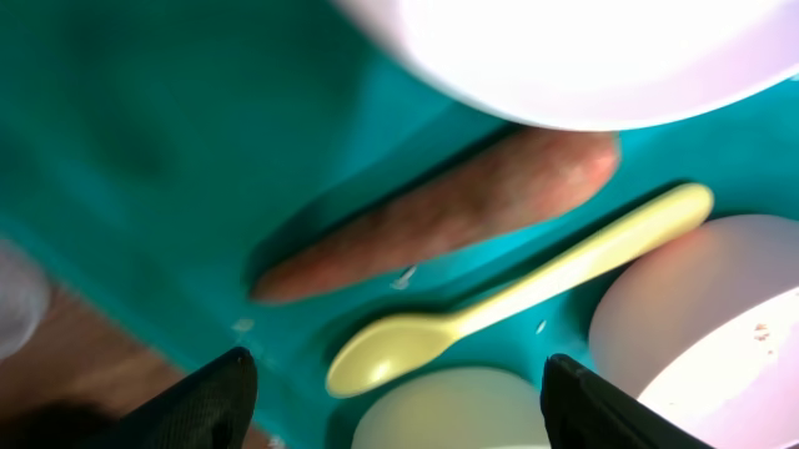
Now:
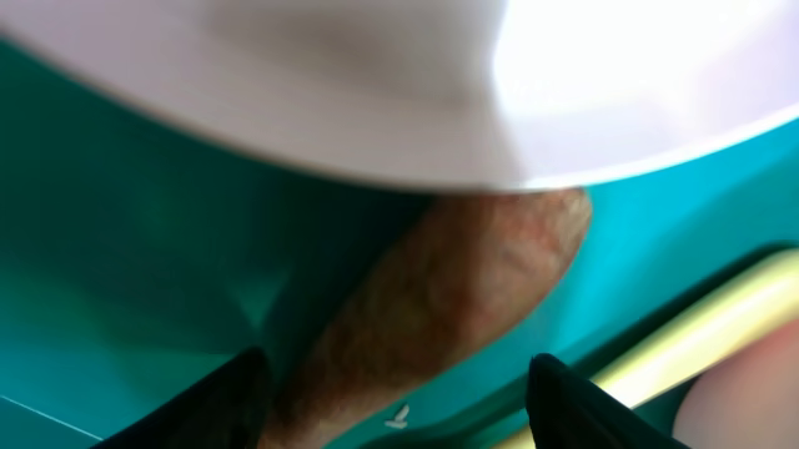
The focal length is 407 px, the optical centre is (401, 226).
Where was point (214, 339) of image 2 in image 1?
[283, 178]
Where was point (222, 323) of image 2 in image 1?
[295, 164]
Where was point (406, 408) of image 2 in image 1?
[411, 269]
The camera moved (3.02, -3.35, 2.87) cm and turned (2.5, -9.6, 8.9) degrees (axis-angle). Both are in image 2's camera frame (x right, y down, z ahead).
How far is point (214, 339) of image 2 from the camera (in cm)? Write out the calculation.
In image 1: (283, 178)
Lens distortion: small
Corrected for the turn = (283, 178) rotated by (-2.5, 9.6, -8.9) degrees = (350, 210)
Parallax in x = 350 - 214 = 136 px
Pixels from centre = 350 - 401 = -51 px
Depth = (focal length × move right - pixels from centre × move ahead) / parallax = (407 × 3.02 - (-51) × 2.87) / 136 = (1229.14 - (-146.37)) / 136 = 1375.51 / 136 = 10.1 cm
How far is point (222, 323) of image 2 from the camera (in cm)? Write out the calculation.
In image 1: (295, 164)
Lens distortion: small
Corrected for the turn = (295, 164) rotated by (-2.5, 9.6, -8.9) degrees = (359, 195)
Parallax in x = 359 - 222 = 137 px
Pixels from centre = 359 - 401 = -42 px
Depth = (focal length × move right - pixels from centre × move ahead) / parallax = (407 × 3.02 - (-42) × 2.87) / 137 = (1229.14 - (-120.54)) / 137 = 1349.68 / 137 = 9.9 cm
